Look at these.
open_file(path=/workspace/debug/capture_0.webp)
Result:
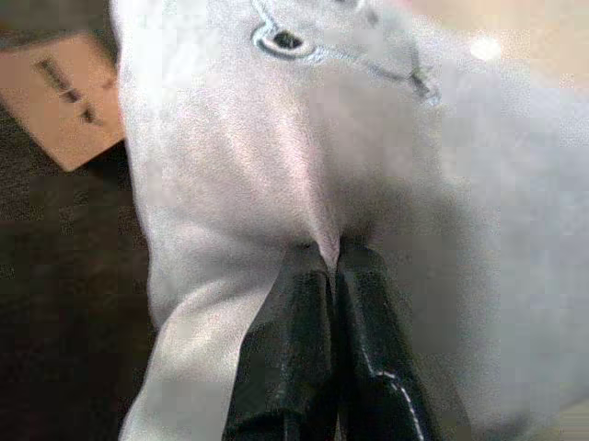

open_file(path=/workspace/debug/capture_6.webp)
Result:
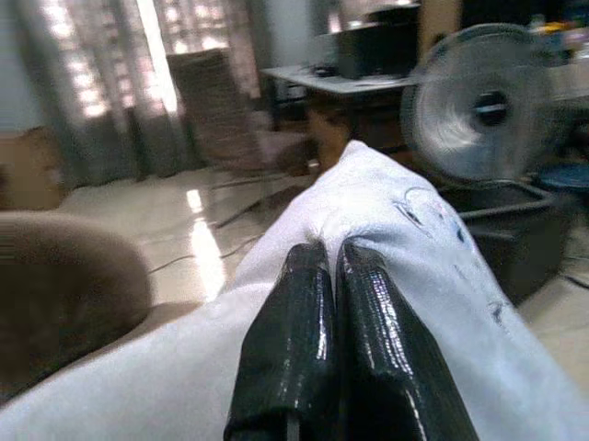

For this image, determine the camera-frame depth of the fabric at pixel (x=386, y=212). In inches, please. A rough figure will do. about 5 inches
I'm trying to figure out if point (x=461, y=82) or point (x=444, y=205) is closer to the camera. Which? point (x=444, y=205)
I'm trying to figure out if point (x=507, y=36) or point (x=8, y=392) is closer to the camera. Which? point (x=8, y=392)
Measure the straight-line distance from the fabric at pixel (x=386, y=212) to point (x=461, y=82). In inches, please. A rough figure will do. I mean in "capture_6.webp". about 41 inches
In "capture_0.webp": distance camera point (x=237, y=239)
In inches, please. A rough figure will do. about 4 inches
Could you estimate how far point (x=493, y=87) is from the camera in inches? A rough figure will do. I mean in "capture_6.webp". about 39 inches
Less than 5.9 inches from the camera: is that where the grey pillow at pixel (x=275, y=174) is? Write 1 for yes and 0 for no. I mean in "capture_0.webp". 1
